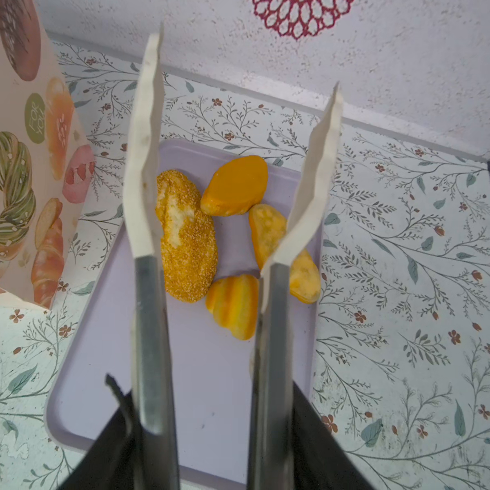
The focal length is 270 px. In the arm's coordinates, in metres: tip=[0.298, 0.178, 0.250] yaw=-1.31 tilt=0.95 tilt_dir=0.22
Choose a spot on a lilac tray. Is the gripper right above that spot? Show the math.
Lilac tray: pixel (212, 380)
Spot straight below the gripper: (201, 392)
Error right in the image ≈ 0.012 m
Error up in the image ≈ 0.011 m
Image right, in the arm's axes = (cos(yaw), sin(yaw)) = (cos(-1.31), sin(-1.31)) = (0.258, -0.966)
Image up, in the arm's axes = (-sin(yaw), cos(yaw)) = (0.966, 0.258)
Move = error right * image right + error up * image up = 0.012 * (0.258, -0.966) + 0.011 * (0.966, 0.258) = (0.014, -0.009) m
Target = tip + move = (0.298, 0.178) + (0.014, -0.009) = (0.312, 0.169) m
Distance to move = sqrt(0.014^2 + (-0.009)^2) = 0.017 m
Lined up (within 0.02 m)? 0.017 < 0.02, so yes
